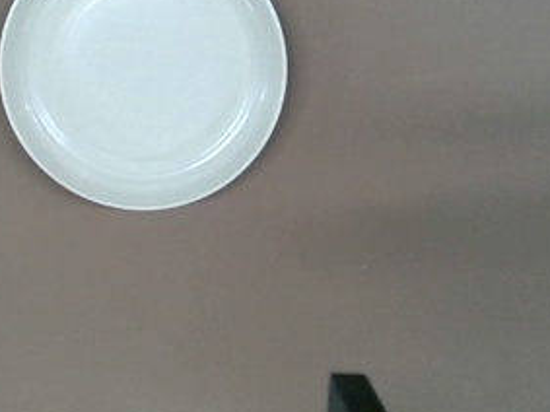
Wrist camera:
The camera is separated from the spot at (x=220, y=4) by 51.1 cm.
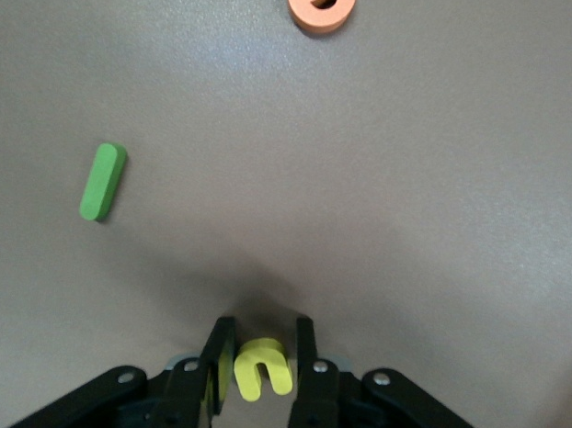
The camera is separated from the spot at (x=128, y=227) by 15.1 cm.
